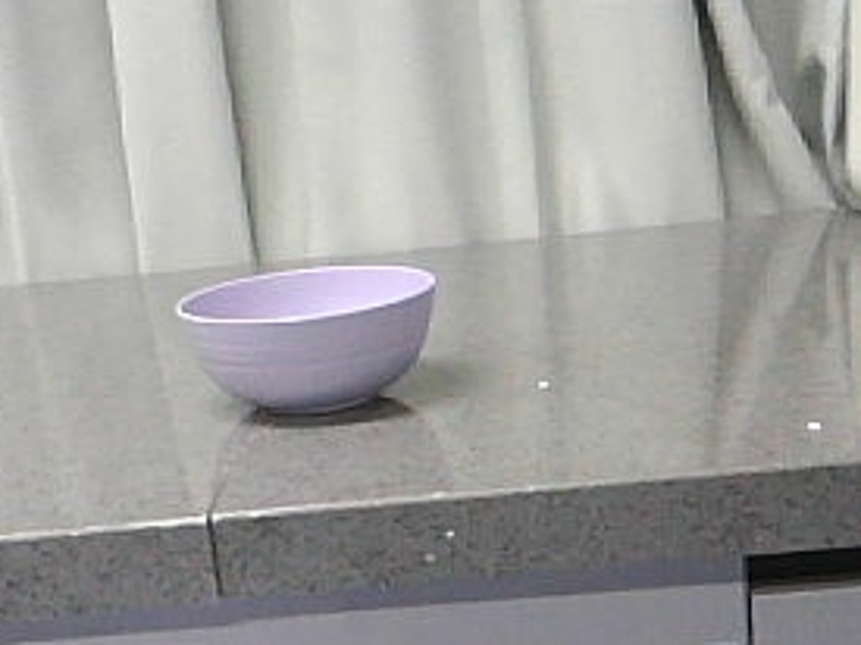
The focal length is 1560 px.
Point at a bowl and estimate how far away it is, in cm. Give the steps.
Location: (317, 336)
Edges: (192, 339), (424, 339)
Span in the image = 424 - 192 = 232 px
Physical span ≈ 11.4 cm
Depth = focal length · physical span / span in the image = 1560 · 11.4 / 232 = 76.7 cm
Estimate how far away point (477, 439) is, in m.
0.721
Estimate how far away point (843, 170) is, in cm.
124.1
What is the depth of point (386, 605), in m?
0.679
